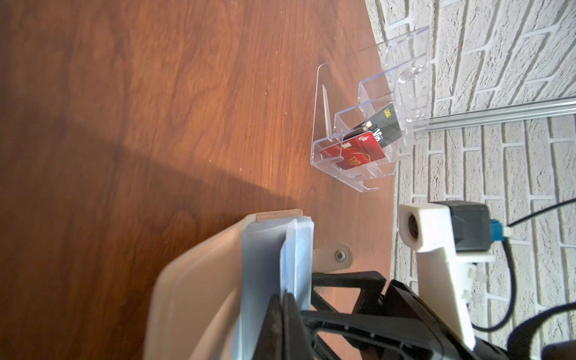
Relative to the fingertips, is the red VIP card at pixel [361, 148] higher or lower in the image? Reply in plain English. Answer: The red VIP card at pixel [361, 148] is higher in the image.
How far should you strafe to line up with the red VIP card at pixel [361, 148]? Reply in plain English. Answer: 8.5 cm to the right, roughly.
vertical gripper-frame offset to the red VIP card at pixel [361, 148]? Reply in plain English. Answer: Estimate: 2.3 cm up.
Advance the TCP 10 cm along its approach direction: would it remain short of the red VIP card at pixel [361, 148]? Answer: yes
